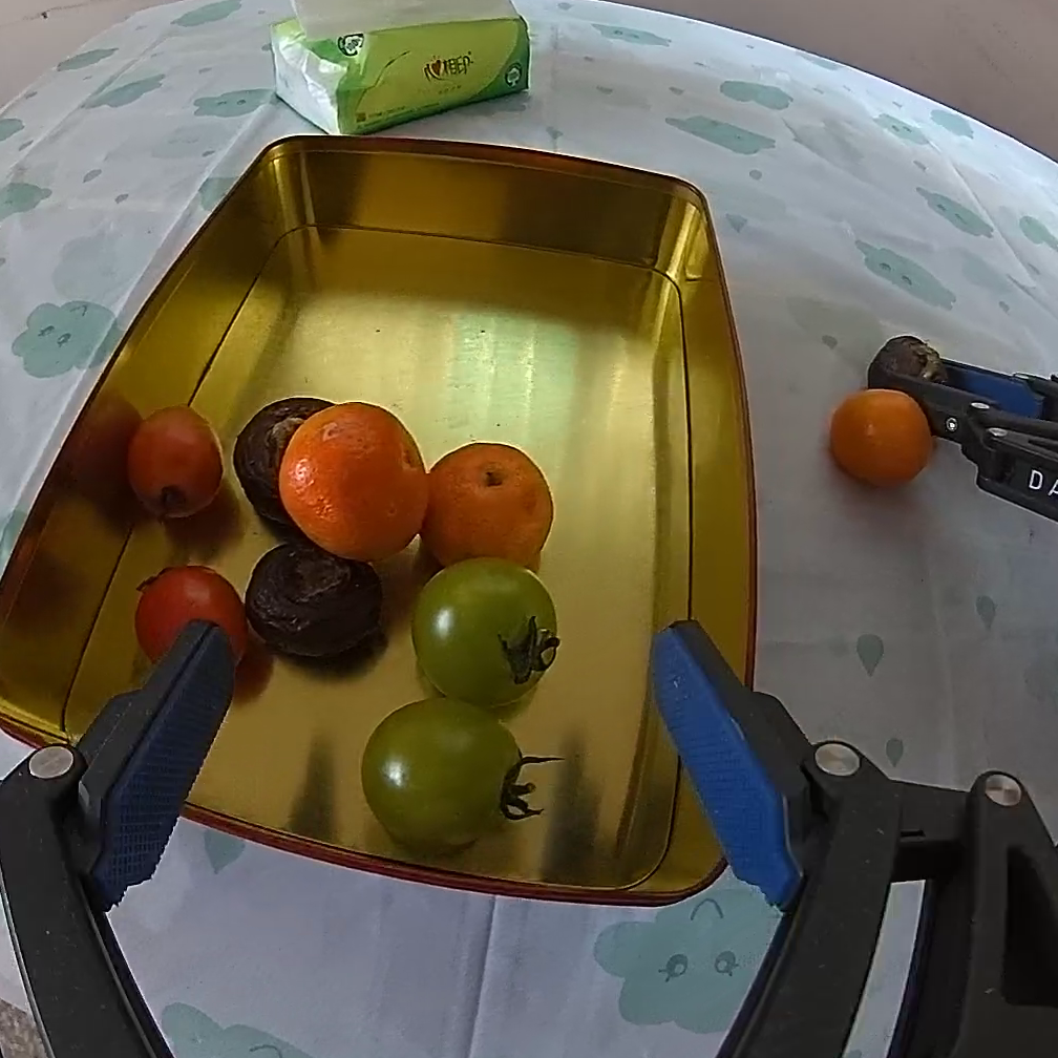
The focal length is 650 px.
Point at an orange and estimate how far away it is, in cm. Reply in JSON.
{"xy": [351, 474], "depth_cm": 15.0}
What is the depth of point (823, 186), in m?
0.32
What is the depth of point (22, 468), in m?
0.21
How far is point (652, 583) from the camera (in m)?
0.19
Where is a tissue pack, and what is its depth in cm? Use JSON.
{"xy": [380, 48], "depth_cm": 29.5}
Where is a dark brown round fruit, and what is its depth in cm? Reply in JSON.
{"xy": [316, 602], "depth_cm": 15.9}
